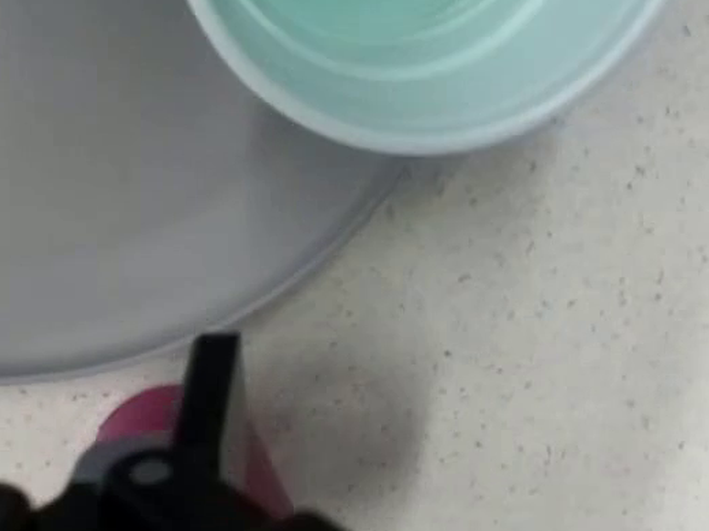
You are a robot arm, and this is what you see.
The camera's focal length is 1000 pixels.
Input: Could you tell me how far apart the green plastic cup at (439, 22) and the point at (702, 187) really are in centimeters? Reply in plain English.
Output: Around 16.7 cm, point to point.
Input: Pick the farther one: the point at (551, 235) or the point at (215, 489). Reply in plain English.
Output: It's the point at (551, 235).
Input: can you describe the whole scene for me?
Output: the camera looks down at a speckled off-white surface, with a big round gray plate or tray on the left and a mint green cup or bowl at the top. at the bottom left, a black gripper part is in front of something pink. soft shadows fall on the surface, and the right side is mostly empty.
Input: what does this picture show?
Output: a close-up from above of a pale green cup or bowl, part of a round gray plate or tray, and a pink object by a black gripper on a speckled white surface.
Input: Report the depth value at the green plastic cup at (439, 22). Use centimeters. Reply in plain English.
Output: 22.0 cm or so.
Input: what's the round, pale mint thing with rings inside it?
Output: a cup or bowl
